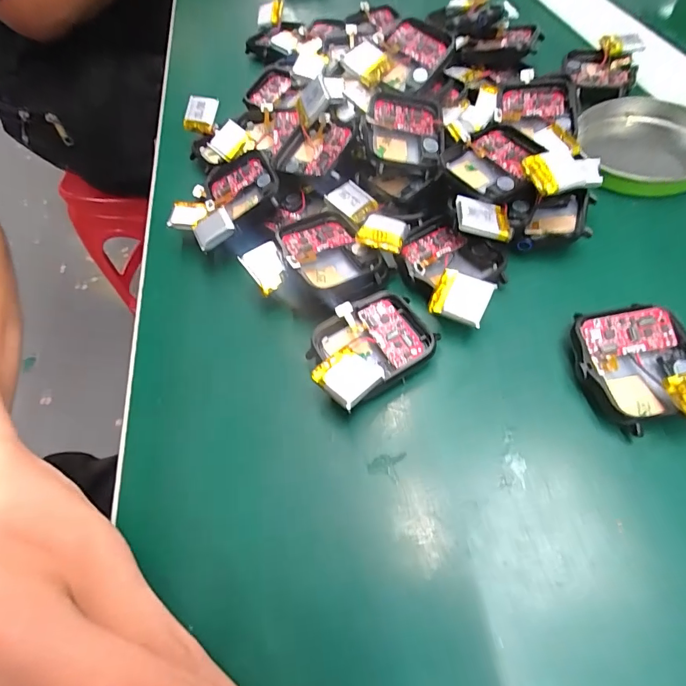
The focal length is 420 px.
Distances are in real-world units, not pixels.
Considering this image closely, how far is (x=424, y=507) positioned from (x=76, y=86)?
1.939ft

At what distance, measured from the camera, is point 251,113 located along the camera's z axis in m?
0.243

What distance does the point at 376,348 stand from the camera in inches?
6.61

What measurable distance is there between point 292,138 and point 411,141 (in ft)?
0.218

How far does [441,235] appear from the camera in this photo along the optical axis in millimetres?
194

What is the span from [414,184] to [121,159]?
0.520 meters

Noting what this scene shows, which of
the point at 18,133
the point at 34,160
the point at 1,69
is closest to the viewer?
the point at 1,69

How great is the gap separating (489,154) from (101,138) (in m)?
0.541

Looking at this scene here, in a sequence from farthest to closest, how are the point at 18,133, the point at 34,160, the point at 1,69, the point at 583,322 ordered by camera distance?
1. the point at 34,160
2. the point at 18,133
3. the point at 1,69
4. the point at 583,322

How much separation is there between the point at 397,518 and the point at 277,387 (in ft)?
0.224

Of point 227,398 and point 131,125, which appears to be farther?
point 131,125

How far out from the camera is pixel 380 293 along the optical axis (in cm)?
17.6

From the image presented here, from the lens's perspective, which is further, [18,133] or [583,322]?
[18,133]

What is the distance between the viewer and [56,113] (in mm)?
517

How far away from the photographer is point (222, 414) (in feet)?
0.556

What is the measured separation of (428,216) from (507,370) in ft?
0.264

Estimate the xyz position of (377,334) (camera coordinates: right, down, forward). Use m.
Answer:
(0.014, -0.003, 0.170)

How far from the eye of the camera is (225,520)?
148 mm

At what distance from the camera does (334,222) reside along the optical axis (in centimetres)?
19.5

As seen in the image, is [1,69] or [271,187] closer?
[271,187]

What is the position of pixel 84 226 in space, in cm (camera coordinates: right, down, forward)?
(-52.6, -23.7, 85.1)

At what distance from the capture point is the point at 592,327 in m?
0.157

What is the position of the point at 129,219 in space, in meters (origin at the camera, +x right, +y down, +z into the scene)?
(-0.405, -0.234, 0.795)
